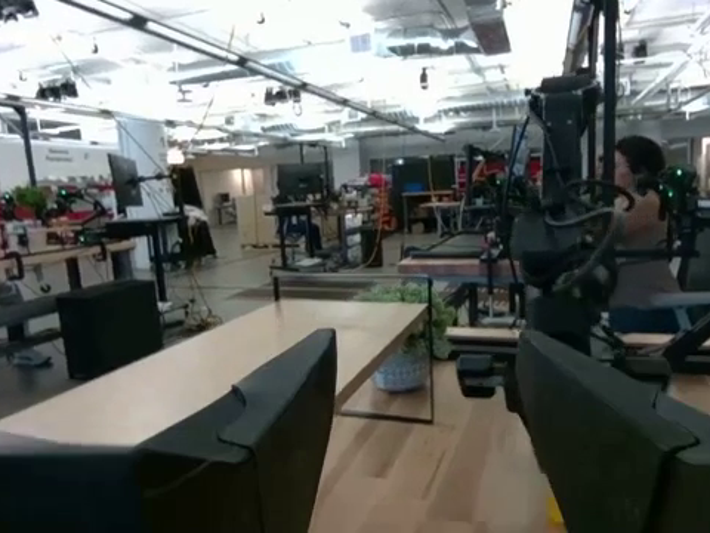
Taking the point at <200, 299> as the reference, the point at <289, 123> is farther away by 0.6 meters.
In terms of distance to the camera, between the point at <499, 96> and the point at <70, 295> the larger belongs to the point at <499, 96>.
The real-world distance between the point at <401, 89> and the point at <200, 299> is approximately 2.6 meters.
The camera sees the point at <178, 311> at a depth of 4.1 meters.
